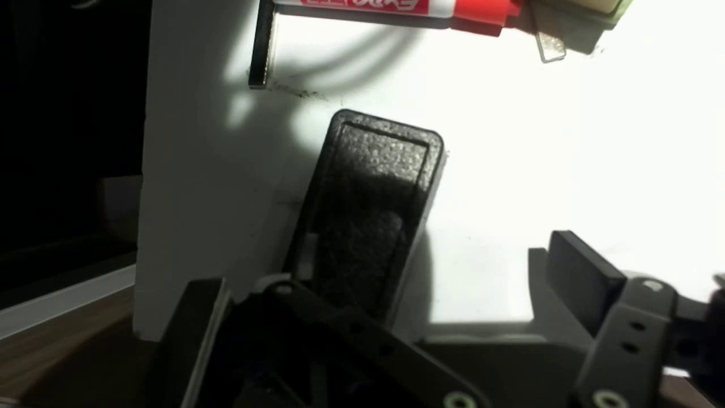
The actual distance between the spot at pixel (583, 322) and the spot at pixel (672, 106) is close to 10.2 cm.
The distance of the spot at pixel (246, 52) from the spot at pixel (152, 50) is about 6.1 cm.
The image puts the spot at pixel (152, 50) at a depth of 24.1 cm.
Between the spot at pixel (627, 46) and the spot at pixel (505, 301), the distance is 12.2 cm.
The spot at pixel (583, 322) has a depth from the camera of 13.5 cm.
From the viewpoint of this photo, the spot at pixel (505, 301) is 18.8 cm away.
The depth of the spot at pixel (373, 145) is 17.4 cm.
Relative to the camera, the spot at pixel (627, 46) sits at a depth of 17.8 cm.
